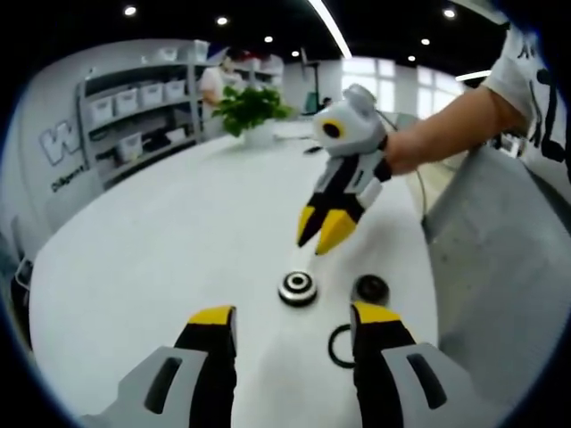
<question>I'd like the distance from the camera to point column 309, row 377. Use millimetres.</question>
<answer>119 millimetres</answer>
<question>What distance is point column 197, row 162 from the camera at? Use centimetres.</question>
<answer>70.4 centimetres</answer>
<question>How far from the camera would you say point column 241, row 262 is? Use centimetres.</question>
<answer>24.1 centimetres</answer>
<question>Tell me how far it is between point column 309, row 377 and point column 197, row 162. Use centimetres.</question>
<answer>80.2 centimetres</answer>
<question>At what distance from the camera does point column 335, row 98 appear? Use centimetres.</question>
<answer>391.2 centimetres</answer>
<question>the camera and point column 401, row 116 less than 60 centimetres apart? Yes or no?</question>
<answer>no</answer>
